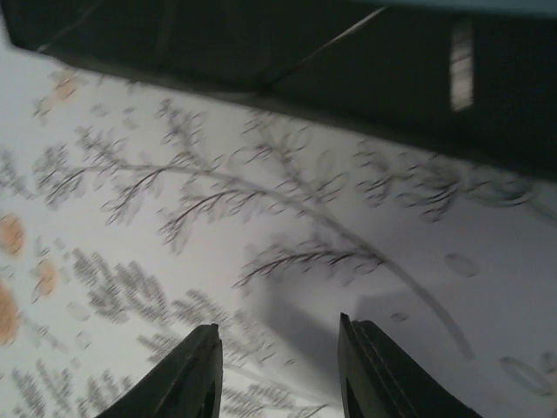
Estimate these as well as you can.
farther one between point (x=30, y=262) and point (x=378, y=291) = Point (x=30, y=262).
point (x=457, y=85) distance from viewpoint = 8.2 centimetres.
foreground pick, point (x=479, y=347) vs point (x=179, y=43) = Point (x=479, y=347).
